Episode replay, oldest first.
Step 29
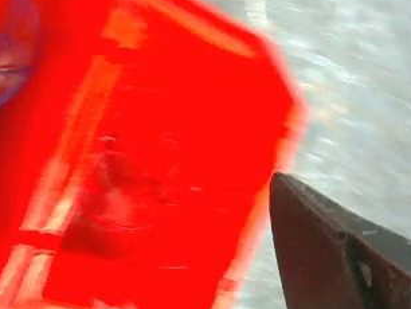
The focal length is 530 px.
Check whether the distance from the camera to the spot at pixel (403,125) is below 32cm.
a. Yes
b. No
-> b. No
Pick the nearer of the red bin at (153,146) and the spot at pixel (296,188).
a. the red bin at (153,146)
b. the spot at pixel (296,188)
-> b. the spot at pixel (296,188)
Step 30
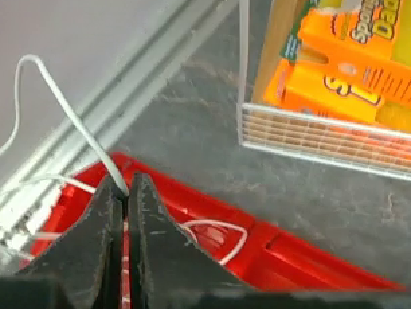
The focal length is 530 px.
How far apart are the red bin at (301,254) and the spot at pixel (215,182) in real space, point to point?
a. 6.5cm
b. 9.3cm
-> b. 9.3cm
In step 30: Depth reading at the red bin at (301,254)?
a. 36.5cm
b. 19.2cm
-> a. 36.5cm
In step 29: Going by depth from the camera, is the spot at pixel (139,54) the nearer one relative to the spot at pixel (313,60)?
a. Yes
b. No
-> a. Yes
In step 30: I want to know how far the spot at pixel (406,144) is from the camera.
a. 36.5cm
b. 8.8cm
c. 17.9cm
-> a. 36.5cm
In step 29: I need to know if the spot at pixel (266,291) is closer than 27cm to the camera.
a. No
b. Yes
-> a. No
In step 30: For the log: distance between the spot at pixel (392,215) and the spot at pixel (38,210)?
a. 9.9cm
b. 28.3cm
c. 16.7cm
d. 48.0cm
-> b. 28.3cm
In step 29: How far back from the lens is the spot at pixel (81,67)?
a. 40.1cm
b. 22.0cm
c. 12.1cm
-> b. 22.0cm
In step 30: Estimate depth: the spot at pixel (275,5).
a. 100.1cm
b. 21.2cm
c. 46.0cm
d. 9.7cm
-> c. 46.0cm
